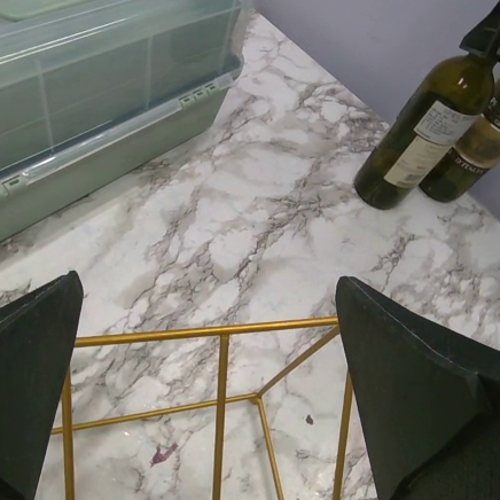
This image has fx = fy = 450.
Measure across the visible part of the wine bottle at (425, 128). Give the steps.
Physical size: about 7.1 cm
Edge pixels: (402, 110), (449, 148)
Size in the image = sqrt((449 - 402)^2 + (148 - 110)^2) = 60 px
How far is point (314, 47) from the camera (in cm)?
82.5
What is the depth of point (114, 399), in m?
0.410
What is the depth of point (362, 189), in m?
0.618
